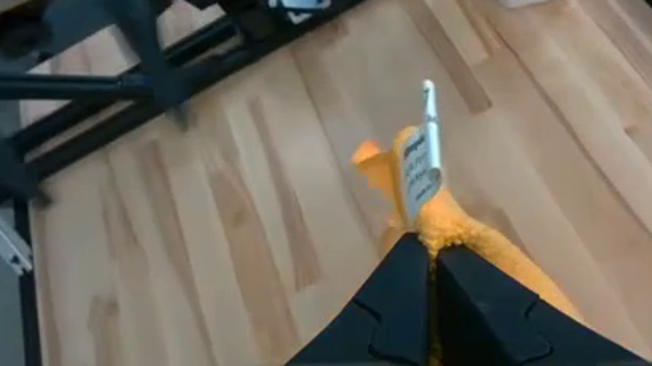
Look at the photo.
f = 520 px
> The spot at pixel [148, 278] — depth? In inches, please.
The camera is 22.7 inches from the spot at pixel [148, 278].
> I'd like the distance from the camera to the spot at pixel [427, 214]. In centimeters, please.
It's roughly 10.1 centimeters from the lens.
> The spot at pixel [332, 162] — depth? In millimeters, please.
Around 542 millimeters.
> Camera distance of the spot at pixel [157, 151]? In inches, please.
About 25.1 inches from the camera.
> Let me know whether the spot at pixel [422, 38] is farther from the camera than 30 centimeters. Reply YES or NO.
YES
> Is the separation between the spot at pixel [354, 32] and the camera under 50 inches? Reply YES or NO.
YES
